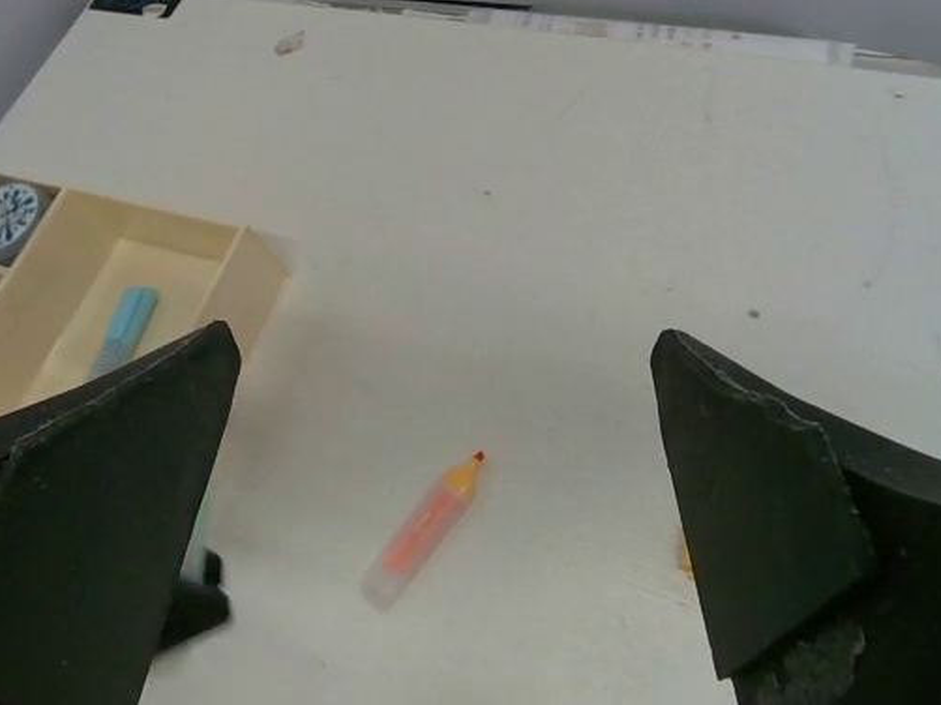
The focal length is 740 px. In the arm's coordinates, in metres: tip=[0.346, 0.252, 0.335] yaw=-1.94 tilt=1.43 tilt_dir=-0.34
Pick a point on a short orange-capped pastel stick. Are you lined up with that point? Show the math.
Short orange-capped pastel stick: pixel (454, 494)
Where the gripper would land if lowered straight down: (579, 579)
Offset right in the picture ~ -0.070 m
Offset up in the picture ~ 0.048 m
Picture right, in the arm's axes = (cos(yaw), sin(yaw)) = (cos(-1.94), sin(-1.94)) = (-0.361, -0.933)
Picture up, in the arm's axes = (-sin(yaw), cos(yaw)) = (0.933, -0.361)
Move = offset right * picture right + offset up * picture up = -0.070 * (-0.361, -0.933) + 0.048 * (0.933, -0.361) = (0.070, 0.048) m
Target = tip + move = (0.346, 0.252) + (0.070, 0.048) = (0.416, 0.300) m
Distance to move = sqrt(0.070**2 + 0.048**2) = 0.085 m
Lined up (within 0.02 m)? 0.085 >= 0.02, so no
